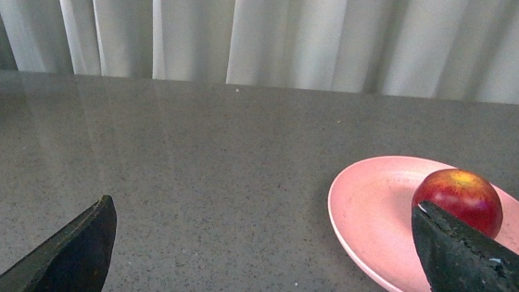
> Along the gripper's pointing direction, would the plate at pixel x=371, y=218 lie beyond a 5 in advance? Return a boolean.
True
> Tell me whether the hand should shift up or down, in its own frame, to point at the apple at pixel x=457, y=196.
Down
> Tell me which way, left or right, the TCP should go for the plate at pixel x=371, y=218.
Right
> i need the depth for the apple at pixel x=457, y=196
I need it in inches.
14.0 in
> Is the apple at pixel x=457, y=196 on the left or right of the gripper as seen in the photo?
Right
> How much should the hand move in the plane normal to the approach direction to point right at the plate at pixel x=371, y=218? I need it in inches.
Right 6.2 in / down 8.8 in
